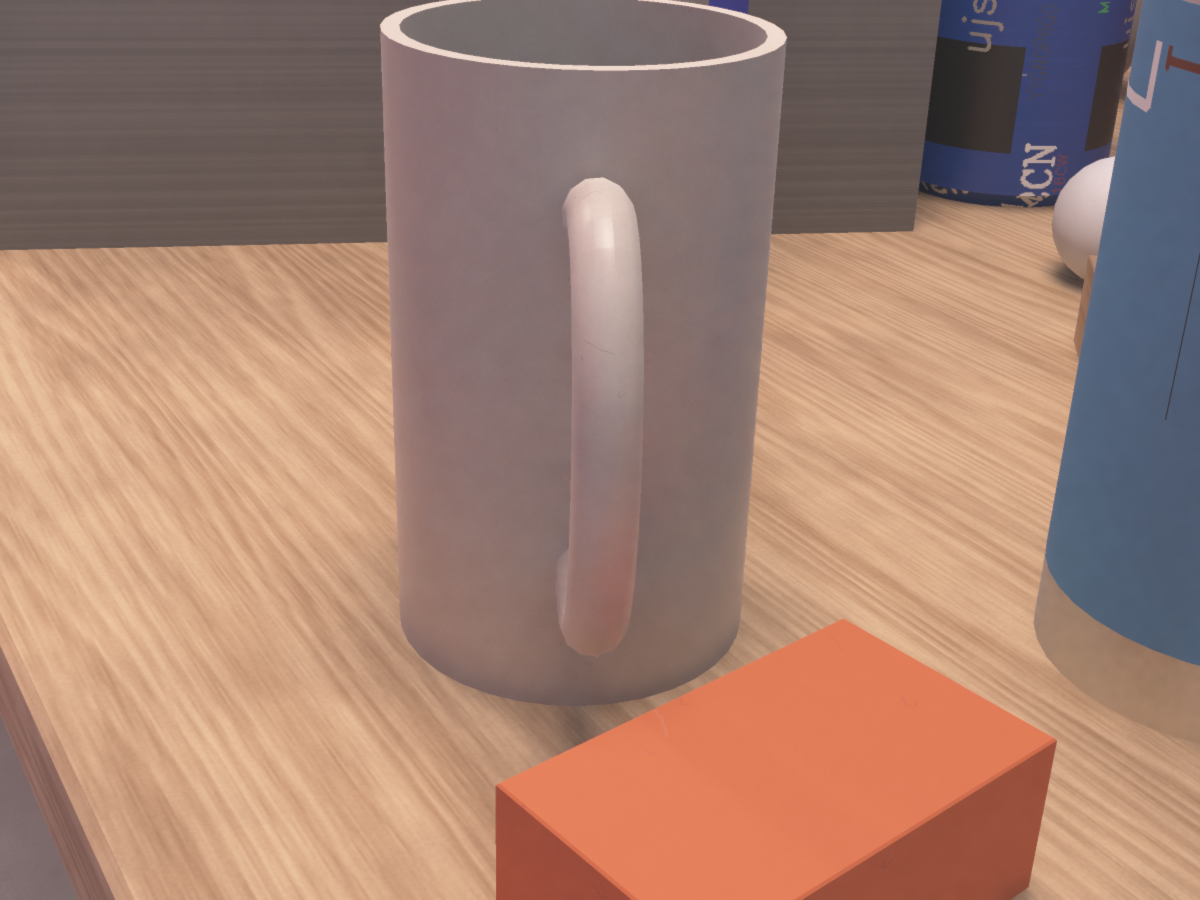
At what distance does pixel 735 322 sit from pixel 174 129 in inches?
10.92

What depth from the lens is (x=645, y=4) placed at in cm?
27.2

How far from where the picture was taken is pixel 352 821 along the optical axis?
0.236m

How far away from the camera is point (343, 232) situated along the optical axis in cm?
48.8

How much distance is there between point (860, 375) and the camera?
1.321 ft

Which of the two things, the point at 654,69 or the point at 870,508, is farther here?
the point at 870,508

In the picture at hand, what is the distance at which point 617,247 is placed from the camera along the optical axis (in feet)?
0.669

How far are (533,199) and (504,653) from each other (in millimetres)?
81

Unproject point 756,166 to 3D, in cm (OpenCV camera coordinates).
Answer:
(2.5, -4.4, 23.9)

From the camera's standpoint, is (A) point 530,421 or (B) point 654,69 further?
(A) point 530,421

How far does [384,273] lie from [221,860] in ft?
0.867

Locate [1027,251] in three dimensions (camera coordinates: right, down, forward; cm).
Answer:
(14.1, -6.5, 50.2)

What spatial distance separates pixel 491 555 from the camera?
0.255 meters

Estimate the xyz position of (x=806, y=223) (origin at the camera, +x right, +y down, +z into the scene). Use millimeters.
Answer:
(69, -76, 511)

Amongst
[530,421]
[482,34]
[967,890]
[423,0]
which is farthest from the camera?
[423,0]

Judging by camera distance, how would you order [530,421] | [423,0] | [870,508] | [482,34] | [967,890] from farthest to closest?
1. [423,0]
2. [870,508]
3. [482,34]
4. [530,421]
5. [967,890]

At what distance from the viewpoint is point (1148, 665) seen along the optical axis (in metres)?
0.260

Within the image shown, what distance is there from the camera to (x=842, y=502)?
33.7 cm

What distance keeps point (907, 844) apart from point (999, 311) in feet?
0.920

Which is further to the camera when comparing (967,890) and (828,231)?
(828,231)

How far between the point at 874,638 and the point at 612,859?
0.217 feet

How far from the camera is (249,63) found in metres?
0.461

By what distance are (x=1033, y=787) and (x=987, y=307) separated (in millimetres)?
260
